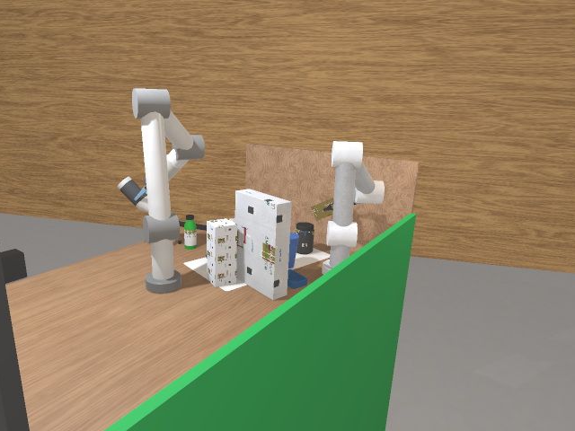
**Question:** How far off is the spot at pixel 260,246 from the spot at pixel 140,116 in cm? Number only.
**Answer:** 50

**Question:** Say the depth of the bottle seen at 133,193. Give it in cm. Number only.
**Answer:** 137

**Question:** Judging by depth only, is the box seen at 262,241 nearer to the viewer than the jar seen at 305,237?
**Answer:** yes

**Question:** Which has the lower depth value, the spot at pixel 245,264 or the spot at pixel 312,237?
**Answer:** spot at pixel 245,264

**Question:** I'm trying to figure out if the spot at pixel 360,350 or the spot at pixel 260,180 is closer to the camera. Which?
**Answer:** spot at pixel 360,350

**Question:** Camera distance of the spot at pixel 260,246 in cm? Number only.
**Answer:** 116

